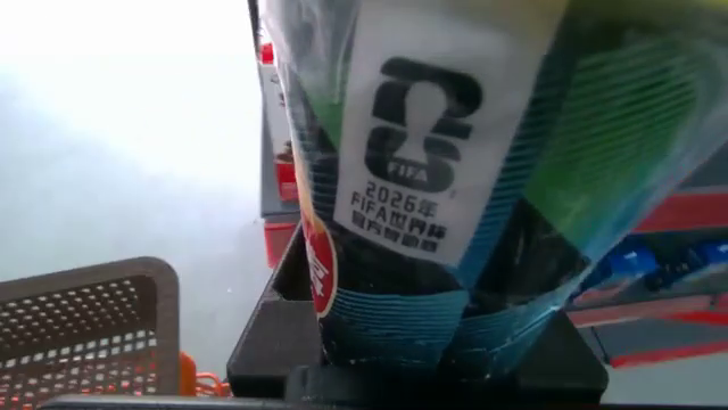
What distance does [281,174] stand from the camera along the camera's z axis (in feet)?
0.965

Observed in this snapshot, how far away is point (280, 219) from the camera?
12.48 inches

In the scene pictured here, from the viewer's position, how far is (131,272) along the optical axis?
1.075 ft

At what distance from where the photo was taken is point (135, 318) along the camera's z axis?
35.0 cm

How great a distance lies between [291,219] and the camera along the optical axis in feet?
1.044

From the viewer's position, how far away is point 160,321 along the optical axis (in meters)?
0.313

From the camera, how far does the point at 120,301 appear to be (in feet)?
1.099

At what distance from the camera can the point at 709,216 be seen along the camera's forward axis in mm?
436
